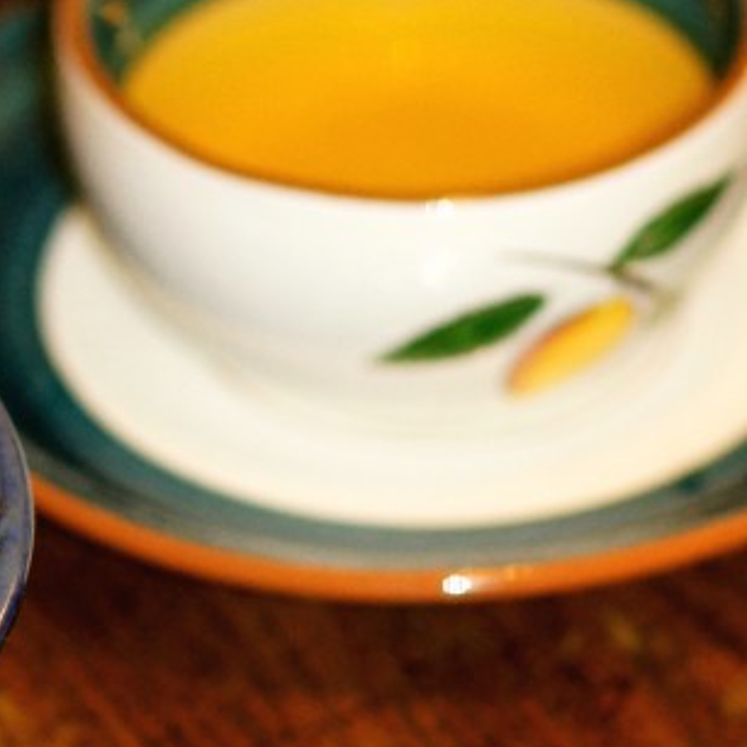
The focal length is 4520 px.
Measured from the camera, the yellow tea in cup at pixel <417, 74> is six hundred one millimetres away.
